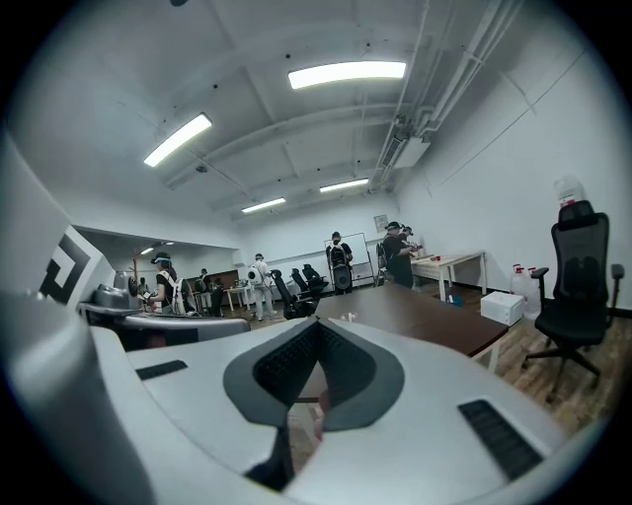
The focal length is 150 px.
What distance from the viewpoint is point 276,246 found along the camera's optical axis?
18.317 feet

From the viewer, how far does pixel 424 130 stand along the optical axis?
74.72 inches

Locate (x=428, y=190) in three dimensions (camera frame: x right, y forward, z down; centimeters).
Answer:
(270.8, 306.8, -139.7)

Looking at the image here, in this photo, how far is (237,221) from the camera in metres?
5.544

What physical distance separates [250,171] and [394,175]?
4.337 metres

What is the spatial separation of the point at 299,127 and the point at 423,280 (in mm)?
4901

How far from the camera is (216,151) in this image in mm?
2394

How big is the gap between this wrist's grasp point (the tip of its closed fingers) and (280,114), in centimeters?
317.5

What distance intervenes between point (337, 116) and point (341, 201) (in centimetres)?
320.8

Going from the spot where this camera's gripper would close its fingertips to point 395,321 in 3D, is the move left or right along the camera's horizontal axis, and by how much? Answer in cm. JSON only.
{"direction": "right", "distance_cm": 41.8}

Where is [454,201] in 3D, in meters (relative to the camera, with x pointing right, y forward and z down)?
(2.719, 2.291, -0.913)

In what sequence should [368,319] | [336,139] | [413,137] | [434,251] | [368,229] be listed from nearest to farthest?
[368,319]
[413,137]
[336,139]
[434,251]
[368,229]

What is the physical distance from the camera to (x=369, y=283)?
4.865 metres

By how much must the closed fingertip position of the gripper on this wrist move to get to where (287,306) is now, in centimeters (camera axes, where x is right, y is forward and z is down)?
(-50.1, 228.9, 94.0)

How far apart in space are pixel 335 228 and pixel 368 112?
3678 millimetres

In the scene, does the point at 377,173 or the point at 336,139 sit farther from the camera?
the point at 377,173

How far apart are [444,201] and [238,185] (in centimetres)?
492.7

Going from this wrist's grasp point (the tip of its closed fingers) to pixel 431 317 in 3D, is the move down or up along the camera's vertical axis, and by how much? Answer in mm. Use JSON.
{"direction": "down", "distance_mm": 297}

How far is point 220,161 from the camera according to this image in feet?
8.647

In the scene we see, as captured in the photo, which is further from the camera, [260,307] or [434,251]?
[260,307]

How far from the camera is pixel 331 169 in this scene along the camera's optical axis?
400.7 cm

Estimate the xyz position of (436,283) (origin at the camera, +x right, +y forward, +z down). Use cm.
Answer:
(307.8, 322.2, 93.7)

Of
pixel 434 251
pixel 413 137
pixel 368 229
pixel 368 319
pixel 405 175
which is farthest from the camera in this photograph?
pixel 368 229

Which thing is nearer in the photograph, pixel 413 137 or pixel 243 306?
pixel 413 137

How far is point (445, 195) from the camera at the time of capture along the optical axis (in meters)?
2.507

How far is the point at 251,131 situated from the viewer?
2.276 meters

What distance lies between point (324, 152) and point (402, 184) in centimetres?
273.8
